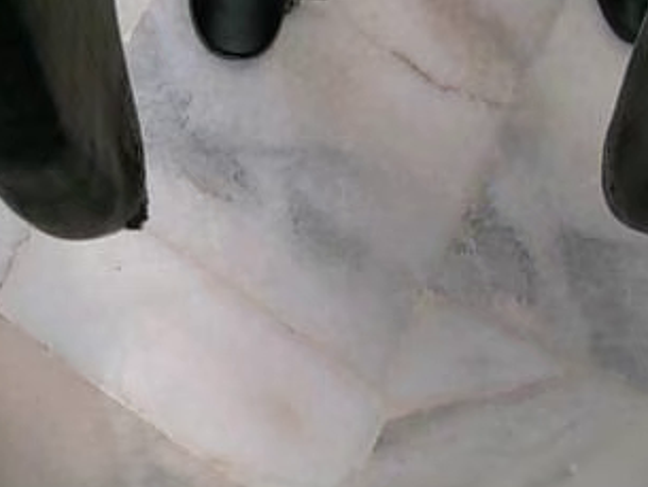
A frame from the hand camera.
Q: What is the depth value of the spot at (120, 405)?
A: about 63.2 cm
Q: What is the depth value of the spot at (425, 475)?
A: about 65.7 cm
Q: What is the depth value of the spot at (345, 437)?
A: about 64.9 cm
